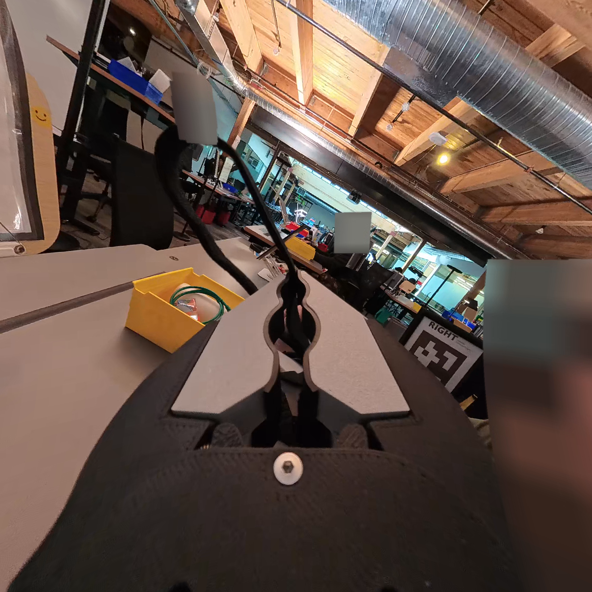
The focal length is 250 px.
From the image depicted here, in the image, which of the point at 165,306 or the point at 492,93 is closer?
the point at 165,306

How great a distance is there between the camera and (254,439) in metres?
0.323

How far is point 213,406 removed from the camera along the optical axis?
6.6 centimetres

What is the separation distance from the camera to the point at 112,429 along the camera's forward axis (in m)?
0.061

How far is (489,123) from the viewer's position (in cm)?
341.2

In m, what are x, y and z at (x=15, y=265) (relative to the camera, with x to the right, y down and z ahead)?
(-0.547, -0.060, 0.484)

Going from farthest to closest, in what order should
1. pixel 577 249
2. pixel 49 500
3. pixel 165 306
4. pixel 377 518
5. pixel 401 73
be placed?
pixel 577 249 → pixel 401 73 → pixel 165 306 → pixel 49 500 → pixel 377 518

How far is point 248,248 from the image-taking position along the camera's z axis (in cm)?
186.0

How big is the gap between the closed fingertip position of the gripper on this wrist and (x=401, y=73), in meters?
3.036

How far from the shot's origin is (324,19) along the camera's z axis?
342.6 cm

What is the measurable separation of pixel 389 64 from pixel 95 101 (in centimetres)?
247.6

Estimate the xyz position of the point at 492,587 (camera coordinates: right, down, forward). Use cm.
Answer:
(2.9, 4.3, 3.7)

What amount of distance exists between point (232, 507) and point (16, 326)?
21.07 inches

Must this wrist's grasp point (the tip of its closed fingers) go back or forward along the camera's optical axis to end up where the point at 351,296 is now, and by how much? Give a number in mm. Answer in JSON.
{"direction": "forward", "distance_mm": 2351}

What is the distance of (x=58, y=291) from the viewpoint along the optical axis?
48.1 cm

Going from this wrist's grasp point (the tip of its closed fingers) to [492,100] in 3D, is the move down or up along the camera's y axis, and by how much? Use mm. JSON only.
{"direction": "up", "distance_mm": 1541}

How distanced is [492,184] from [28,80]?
212.75 inches

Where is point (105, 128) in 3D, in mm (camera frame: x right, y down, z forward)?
(-1851, -1629, 2418)

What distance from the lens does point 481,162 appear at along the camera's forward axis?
441.6cm

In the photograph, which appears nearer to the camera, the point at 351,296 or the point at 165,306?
the point at 165,306

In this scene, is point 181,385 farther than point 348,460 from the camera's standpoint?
Yes

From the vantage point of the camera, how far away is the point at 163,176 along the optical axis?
0.101 m

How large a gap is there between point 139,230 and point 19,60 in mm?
794

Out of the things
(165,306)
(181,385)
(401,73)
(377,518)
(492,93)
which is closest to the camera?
(377,518)

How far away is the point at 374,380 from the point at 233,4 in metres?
5.840

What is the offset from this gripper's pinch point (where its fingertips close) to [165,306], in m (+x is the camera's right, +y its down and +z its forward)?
(-0.241, 0.033, 0.308)
